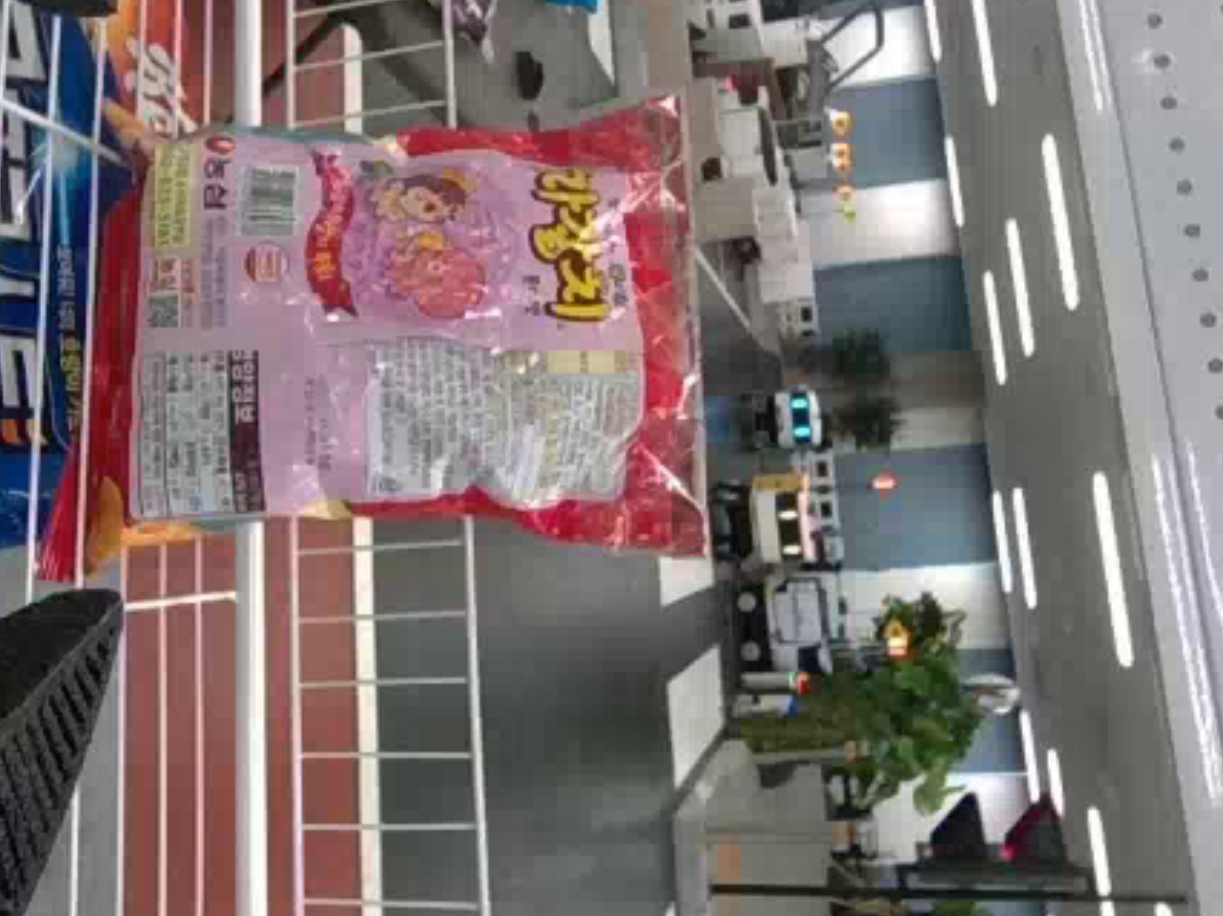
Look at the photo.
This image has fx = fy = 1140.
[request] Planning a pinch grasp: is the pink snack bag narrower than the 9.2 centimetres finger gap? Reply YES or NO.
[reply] NO
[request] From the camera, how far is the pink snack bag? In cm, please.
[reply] 38.1 centimetres
